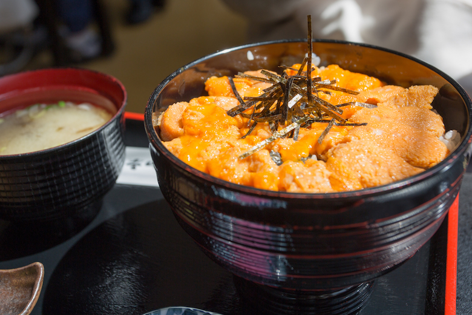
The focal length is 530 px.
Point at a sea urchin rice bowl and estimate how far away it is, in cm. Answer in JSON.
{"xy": [315, 148], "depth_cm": 24.3}
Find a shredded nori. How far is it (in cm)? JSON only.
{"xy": [291, 102], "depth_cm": 25.9}
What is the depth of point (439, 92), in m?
0.26
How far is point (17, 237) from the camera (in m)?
0.31
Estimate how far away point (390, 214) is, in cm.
20.6
